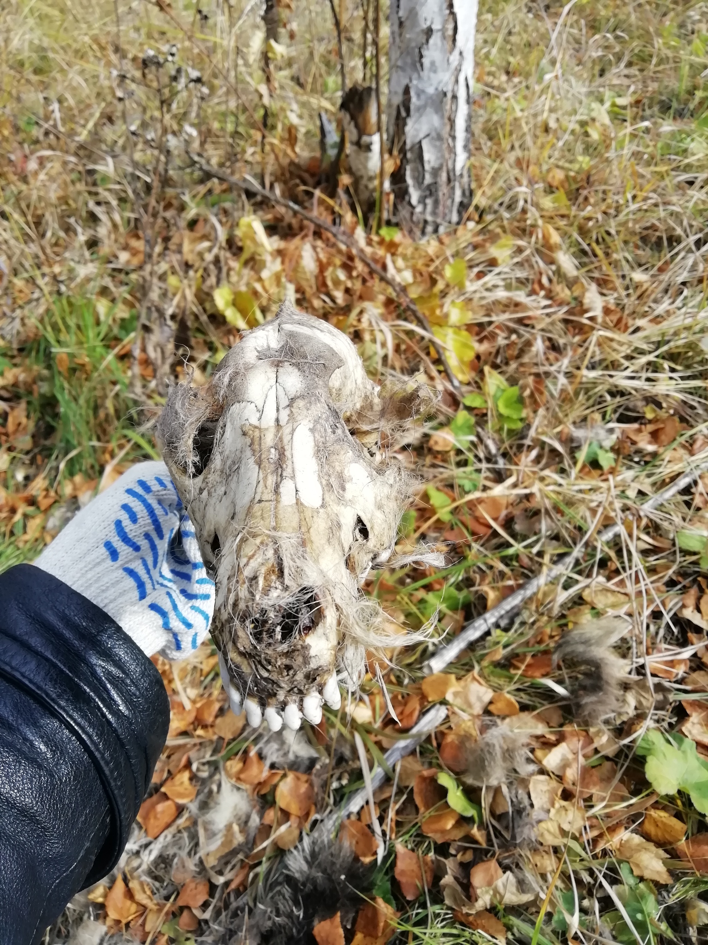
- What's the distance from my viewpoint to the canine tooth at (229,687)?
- 32 cm
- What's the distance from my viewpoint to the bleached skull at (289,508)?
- 31 cm
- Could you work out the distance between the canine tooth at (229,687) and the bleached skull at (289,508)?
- 8 cm
